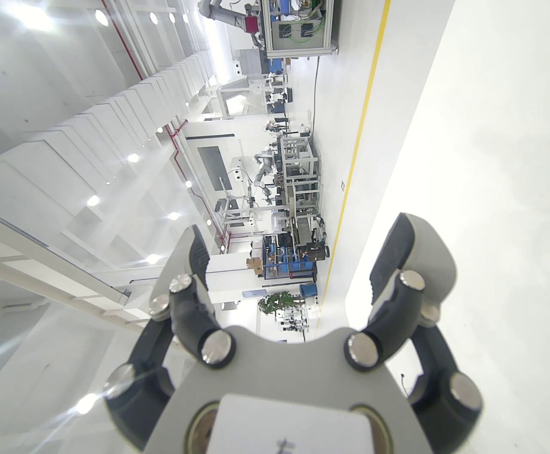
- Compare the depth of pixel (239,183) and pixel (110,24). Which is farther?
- pixel (239,183)
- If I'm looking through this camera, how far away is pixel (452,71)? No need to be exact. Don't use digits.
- twenty-four centimetres
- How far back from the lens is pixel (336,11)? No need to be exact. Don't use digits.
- two hundred twenty-six centimetres
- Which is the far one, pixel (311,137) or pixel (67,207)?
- pixel (311,137)
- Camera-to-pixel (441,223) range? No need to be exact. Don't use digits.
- twenty-eight centimetres
